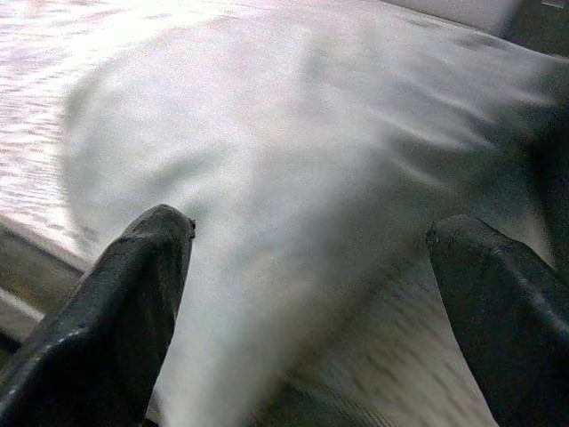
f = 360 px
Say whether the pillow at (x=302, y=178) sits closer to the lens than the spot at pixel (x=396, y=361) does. yes
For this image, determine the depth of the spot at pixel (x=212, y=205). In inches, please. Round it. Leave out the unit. 7
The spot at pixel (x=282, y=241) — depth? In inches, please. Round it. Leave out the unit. 6
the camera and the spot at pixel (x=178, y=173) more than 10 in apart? no
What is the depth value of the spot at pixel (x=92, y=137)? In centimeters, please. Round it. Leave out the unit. 24
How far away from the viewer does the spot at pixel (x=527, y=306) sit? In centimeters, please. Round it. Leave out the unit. 6
